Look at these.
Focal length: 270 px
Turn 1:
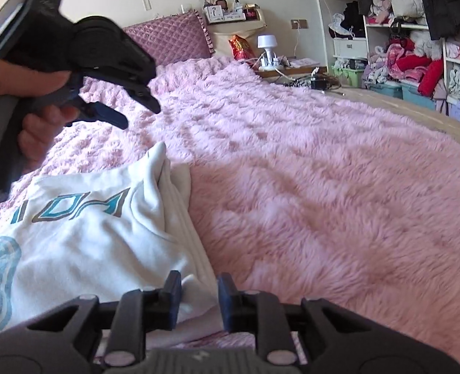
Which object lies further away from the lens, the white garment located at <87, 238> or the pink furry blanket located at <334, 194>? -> The pink furry blanket
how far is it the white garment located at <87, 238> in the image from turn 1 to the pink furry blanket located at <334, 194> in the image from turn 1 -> 0.23 m
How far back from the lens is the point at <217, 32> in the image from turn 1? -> 1.79 m
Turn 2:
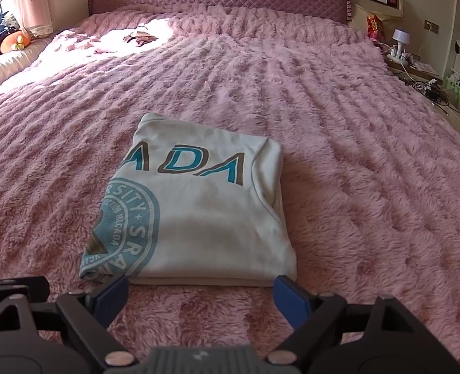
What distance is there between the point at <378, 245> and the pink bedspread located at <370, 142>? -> 0.29 m
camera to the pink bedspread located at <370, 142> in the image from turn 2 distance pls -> 0.53 m
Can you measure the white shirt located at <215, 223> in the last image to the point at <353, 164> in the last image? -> 0.29 m
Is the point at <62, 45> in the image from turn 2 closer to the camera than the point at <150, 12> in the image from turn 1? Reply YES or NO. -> YES
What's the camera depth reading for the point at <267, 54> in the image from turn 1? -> 1.40 m
